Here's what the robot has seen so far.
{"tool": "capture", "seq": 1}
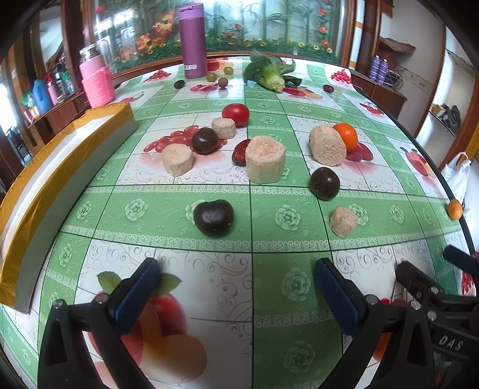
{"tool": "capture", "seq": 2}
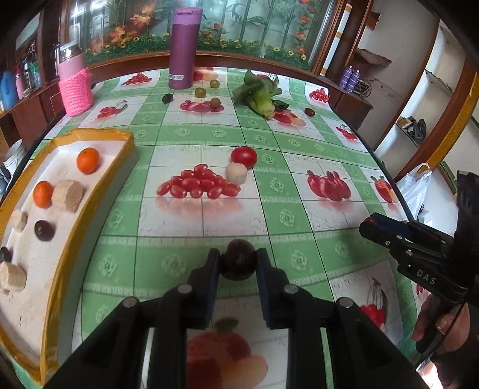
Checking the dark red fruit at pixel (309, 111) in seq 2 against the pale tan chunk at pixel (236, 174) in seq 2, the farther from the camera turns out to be the dark red fruit.
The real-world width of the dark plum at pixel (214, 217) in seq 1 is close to 26 millimetres.
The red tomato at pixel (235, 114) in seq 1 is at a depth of 192 millimetres.
